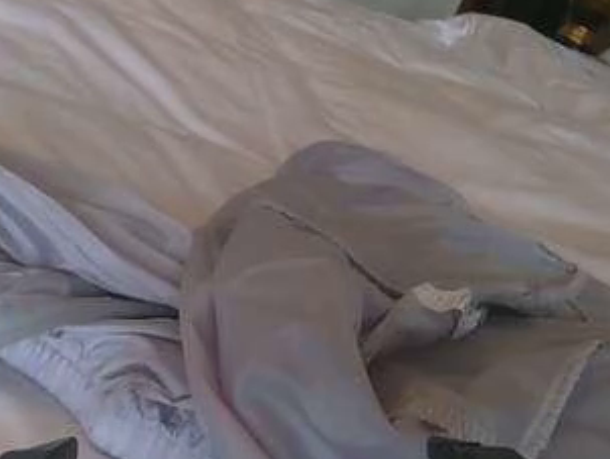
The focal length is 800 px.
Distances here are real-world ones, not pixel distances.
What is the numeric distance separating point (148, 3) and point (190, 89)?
28.2cm

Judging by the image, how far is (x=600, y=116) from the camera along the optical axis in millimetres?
1330

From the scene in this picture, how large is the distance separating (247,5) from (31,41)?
2.110 feet

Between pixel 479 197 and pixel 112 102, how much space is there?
37.2 centimetres

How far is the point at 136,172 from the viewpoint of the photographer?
51.9 cm

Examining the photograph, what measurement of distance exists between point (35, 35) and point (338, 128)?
308 millimetres

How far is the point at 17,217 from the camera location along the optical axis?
0.336 meters

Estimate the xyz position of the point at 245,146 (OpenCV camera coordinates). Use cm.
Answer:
(-5.0, -6.8, 66.2)

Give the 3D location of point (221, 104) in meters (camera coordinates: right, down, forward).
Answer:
(-0.076, -0.112, 0.721)

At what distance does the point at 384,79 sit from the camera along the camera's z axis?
1055mm

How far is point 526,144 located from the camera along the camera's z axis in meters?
1.005

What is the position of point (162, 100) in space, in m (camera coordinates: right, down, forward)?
(-0.121, -0.109, 0.672)

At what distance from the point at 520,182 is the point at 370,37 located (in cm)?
57.9

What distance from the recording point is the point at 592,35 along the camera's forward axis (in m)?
2.763

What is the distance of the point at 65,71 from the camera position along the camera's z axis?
2.063 feet

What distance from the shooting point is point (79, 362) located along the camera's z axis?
31.0 cm

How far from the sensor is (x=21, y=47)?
25.06 inches

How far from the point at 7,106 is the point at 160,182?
11.6 centimetres

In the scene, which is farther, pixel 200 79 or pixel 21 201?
pixel 200 79
